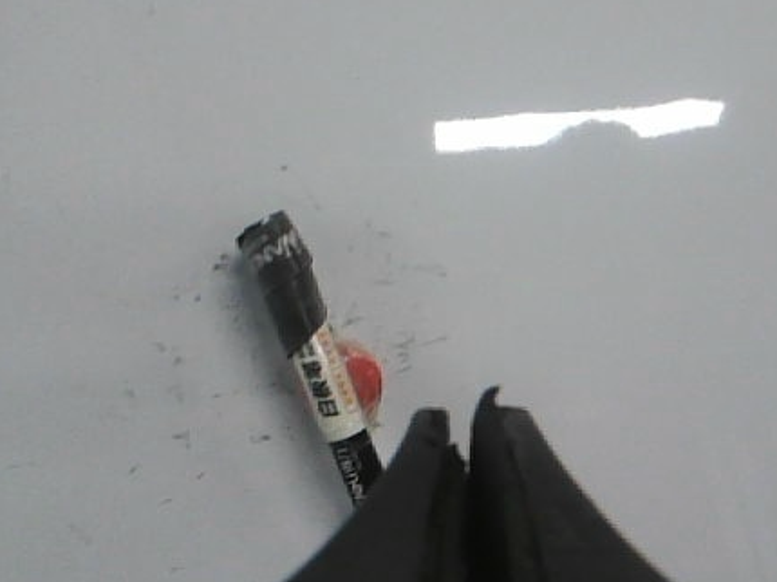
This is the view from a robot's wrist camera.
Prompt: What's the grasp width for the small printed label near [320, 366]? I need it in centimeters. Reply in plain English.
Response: The real-world width of the small printed label near [320, 366] is close to 1.5 cm.

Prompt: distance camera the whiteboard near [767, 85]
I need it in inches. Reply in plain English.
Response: Along the camera's viewing axis, the whiteboard near [767, 85] is 13.2 in out.

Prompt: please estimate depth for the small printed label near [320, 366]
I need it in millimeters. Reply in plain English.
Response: The estimated depth of the small printed label near [320, 366] from the camera is 304 mm.

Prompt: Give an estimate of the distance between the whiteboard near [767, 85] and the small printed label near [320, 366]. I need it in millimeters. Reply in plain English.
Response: From the whiteboard near [767, 85] to the small printed label near [320, 366] it is 195 mm.

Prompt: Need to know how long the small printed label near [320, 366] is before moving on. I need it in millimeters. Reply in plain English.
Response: Lengthwise, the small printed label near [320, 366] comes in at around 35 mm.

